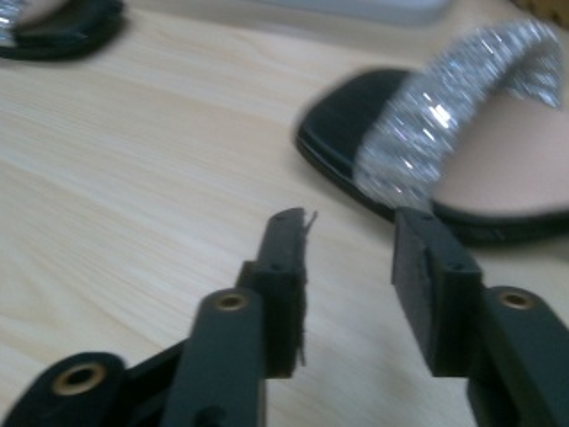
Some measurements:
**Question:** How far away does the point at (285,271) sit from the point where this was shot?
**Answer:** 7.3 centimetres

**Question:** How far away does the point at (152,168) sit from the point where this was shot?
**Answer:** 19.1 centimetres

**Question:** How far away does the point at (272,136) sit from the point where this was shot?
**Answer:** 19.2 centimetres

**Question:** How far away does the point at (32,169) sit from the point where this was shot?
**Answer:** 20.3 centimetres

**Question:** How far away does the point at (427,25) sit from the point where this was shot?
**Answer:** 23.3 centimetres

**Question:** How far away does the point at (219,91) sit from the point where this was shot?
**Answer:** 22.1 centimetres

